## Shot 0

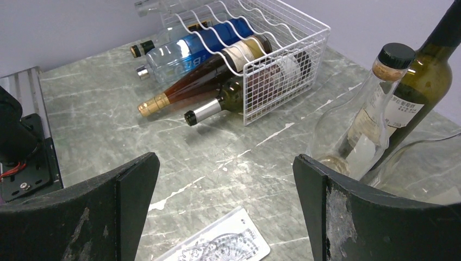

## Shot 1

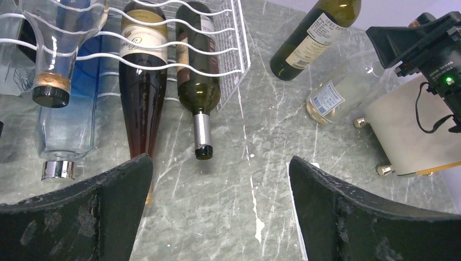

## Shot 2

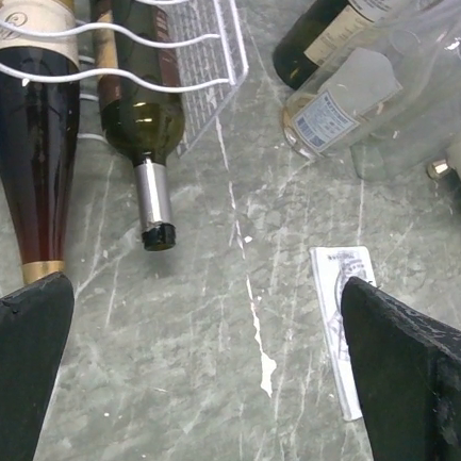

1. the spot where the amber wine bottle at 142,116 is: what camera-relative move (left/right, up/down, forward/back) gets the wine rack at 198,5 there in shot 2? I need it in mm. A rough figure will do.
Left by 46 millimetres, down by 102 millimetres and back by 18 millimetres.
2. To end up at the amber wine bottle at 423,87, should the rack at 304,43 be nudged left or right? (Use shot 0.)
Right.
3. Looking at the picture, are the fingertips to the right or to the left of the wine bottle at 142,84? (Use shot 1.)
Right.
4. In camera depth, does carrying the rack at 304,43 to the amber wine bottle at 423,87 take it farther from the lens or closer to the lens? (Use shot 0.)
Closer.
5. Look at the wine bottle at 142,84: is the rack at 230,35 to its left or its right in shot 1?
Right.
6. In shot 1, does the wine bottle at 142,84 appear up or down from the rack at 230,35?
Down.
